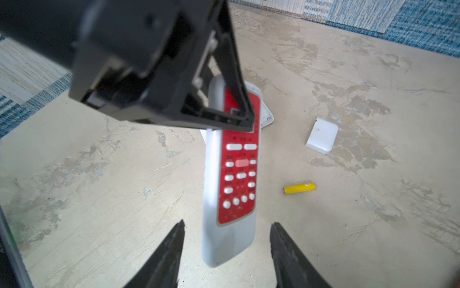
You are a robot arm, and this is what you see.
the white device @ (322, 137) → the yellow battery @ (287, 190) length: 10.1 centimeters
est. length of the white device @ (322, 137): 5.3 centimeters
